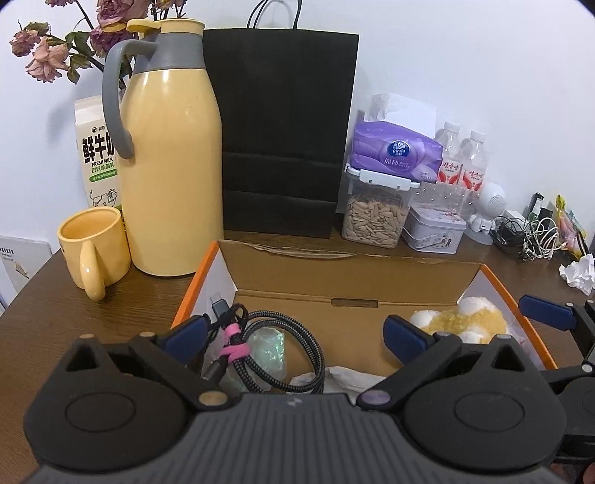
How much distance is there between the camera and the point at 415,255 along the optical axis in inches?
17.42

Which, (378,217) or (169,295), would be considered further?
(378,217)

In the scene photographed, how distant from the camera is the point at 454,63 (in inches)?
15.24

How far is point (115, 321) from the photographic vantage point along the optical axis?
10.01 inches

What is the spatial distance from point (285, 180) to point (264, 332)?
0.874ft

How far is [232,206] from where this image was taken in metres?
0.439

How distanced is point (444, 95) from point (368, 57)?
0.553 ft

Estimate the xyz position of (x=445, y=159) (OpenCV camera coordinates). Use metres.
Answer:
(0.284, -0.171, 0.453)

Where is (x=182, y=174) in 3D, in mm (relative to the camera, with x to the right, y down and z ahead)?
(-124, -82, 278)

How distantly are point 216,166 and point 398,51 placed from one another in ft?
1.292

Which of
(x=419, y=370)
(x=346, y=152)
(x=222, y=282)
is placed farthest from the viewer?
(x=346, y=152)

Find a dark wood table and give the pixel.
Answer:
(40, 317)

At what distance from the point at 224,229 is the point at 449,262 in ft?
1.140

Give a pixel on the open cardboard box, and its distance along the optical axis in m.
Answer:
(345, 275), 0.305 m

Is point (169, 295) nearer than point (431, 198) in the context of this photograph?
Yes

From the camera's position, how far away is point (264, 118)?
37.2cm

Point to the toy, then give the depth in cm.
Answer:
[457, 319], 19.0 cm

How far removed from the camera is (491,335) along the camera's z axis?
168 millimetres

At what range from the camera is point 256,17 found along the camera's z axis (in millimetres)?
361

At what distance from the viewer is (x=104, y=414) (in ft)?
0.141
